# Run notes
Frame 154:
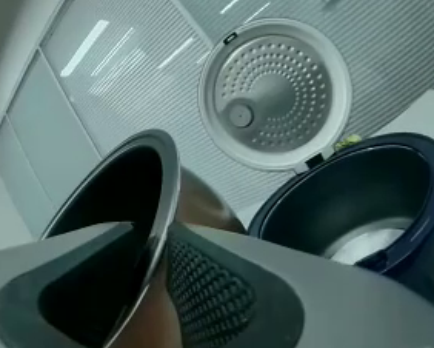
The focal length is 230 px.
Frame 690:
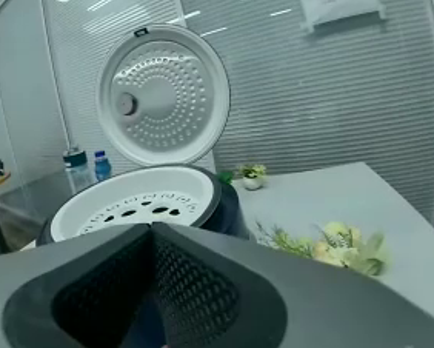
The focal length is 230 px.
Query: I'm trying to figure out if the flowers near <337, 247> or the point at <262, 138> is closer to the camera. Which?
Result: The flowers near <337, 247>.
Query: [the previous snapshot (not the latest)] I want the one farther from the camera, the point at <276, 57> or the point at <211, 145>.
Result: The point at <211, 145>.
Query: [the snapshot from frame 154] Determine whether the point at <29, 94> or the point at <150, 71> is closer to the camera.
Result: The point at <150, 71>.
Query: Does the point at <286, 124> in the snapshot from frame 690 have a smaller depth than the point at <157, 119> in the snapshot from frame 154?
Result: Yes.
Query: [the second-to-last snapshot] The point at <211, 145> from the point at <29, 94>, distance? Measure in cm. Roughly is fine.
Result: 170cm.
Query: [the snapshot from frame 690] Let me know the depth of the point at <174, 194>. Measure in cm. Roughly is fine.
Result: 37cm.
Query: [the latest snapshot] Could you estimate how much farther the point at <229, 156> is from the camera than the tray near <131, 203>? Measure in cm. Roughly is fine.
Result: 78cm.
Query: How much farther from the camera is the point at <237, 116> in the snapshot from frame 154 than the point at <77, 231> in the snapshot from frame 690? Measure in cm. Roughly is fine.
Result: 12cm.
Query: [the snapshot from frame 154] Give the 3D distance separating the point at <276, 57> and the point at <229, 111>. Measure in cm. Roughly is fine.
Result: 13cm.
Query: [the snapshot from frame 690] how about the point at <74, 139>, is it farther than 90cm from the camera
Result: Yes.
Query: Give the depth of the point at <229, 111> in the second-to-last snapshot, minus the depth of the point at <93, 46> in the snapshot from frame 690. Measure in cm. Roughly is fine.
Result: -68cm.
